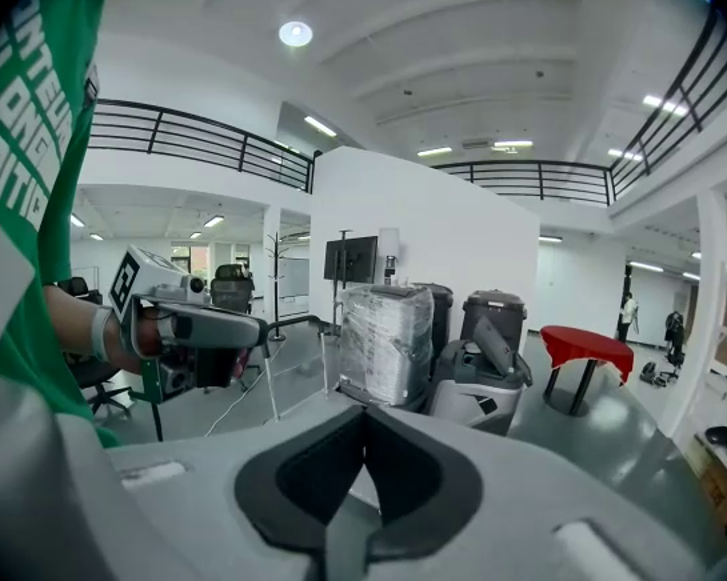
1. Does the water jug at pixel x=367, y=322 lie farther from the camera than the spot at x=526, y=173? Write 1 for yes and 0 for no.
I can't find the water jug in this picture.
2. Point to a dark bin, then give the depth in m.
x=495, y=313, 1.6m
